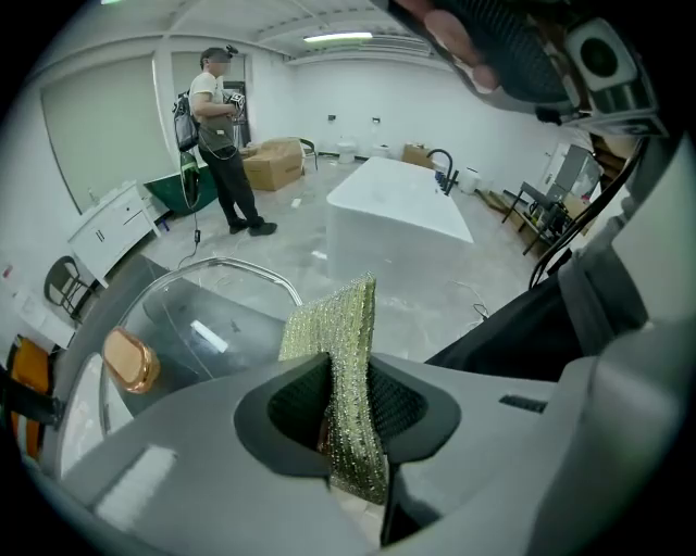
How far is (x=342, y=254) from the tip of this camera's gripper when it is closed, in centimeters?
87.6

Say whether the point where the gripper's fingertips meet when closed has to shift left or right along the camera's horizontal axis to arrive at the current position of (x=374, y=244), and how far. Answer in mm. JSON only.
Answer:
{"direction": "right", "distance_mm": 144}

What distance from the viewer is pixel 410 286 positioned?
3.234 feet

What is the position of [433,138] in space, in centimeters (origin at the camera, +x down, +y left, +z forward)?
(-331.0, -210.6, 298.5)

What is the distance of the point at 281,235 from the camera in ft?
4.95

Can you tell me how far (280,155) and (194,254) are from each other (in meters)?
1.82

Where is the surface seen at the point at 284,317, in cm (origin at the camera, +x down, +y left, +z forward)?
(26.3, 38.2, 97.1)

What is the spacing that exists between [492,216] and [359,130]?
3.72m

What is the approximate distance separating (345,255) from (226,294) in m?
0.90

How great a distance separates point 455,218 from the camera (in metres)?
0.80

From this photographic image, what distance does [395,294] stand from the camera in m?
1.08

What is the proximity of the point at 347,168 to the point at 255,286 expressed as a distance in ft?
10.69

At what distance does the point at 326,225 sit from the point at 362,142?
425.6cm

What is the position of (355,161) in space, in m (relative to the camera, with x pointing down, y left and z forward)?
(-3.026, -0.245, 3.821)

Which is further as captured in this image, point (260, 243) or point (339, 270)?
point (260, 243)

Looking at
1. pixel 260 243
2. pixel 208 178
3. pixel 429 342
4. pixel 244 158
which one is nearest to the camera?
pixel 429 342

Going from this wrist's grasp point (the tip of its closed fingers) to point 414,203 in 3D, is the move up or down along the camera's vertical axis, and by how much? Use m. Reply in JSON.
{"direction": "up", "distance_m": 0.471}

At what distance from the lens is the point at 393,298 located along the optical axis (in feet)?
3.62

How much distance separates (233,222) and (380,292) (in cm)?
161.8

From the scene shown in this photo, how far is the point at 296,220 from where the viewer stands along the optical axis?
66.25 inches

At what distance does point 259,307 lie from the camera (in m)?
1.00

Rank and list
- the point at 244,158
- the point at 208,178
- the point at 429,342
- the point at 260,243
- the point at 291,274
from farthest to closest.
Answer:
the point at 244,158 → the point at 208,178 → the point at 260,243 → the point at 291,274 → the point at 429,342

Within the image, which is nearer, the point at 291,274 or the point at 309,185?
the point at 291,274

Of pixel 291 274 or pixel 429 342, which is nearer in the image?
pixel 429 342

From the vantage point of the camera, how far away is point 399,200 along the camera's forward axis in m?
0.86

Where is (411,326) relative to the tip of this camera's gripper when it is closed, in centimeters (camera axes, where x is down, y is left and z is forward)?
(27.6, -41.7, 88.5)

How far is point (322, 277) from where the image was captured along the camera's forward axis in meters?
1.21
